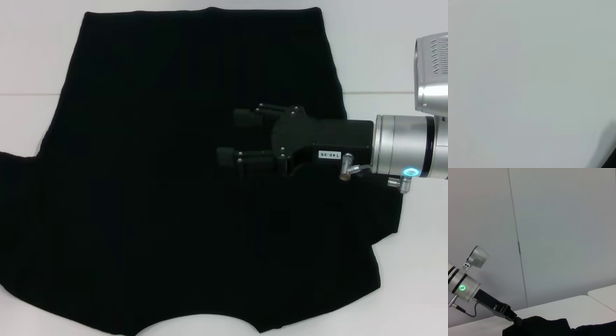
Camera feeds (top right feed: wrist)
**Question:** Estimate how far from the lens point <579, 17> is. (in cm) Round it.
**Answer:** 34 centimeters.

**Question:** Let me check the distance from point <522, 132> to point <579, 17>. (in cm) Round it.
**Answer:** 11 centimeters.

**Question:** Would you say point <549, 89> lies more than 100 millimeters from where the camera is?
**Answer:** Yes.

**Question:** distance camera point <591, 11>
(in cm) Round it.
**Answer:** 35 centimeters.

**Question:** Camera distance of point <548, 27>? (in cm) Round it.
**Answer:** 32 centimeters.

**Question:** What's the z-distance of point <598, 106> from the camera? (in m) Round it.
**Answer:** 0.29 meters.

